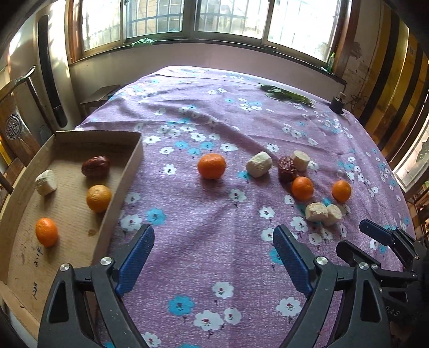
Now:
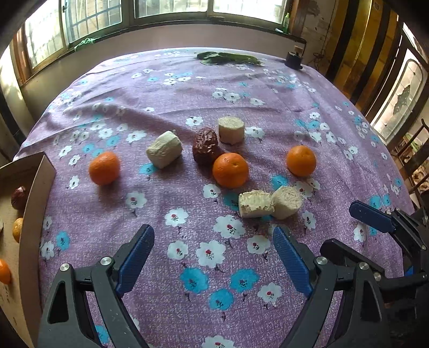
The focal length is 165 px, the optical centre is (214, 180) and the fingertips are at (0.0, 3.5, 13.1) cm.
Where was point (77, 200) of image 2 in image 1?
[177, 185]
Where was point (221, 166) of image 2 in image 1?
[299, 184]
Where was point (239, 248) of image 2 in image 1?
[305, 238]
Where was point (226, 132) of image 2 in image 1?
[299, 162]
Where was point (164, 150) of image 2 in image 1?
[263, 165]
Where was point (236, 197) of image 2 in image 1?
[304, 206]
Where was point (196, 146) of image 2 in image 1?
[283, 168]
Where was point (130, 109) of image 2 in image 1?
[223, 124]
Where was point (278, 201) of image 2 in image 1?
[330, 212]
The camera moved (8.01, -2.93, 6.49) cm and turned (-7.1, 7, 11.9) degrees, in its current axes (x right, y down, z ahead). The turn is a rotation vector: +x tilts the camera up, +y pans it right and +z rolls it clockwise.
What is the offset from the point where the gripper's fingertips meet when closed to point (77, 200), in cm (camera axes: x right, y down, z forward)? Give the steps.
Same point in image 1: (177, 185)
Lens distortion: too large to triangulate
Depth: about 13.7 cm
Right of the camera: about -15.4 cm
Down from the camera: about 2.3 cm
From the fingertips = (right, down, depth) - fingertips = (-15.4, 2.3, 13.7) - (0.0, 3.5, 13.1) = (-15.4, -1.2, 0.6) cm
Between the fingers? no
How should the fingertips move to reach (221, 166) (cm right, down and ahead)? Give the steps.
Same point in image 1: (299, 184)
Lens distortion: too large to triangulate
Depth: about 14.7 cm
Right of the camera = (x - centre x) * depth / focal length = (221 - 214) * 14.7 / 165 = 0.6 cm
Down from the camera = (y - centre y) * depth / focal length = (166 - 180) * 14.7 / 165 = -1.2 cm
From the fingertips = (right, down, depth) - fingertips = (0.6, -1.2, 14.7) - (0.0, 3.5, 13.1) = (0.6, -4.7, 1.6) cm
Between the fingers? no
